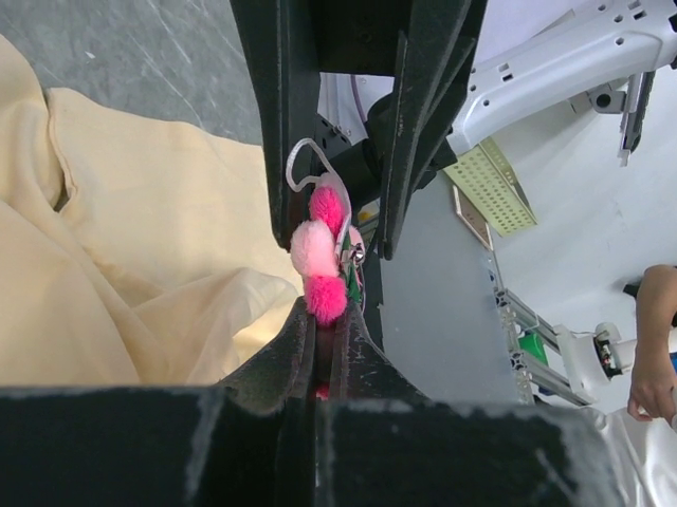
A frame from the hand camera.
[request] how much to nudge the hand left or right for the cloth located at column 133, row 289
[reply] 0.128 meters to the left
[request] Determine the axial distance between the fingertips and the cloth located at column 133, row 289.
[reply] 0.077 meters
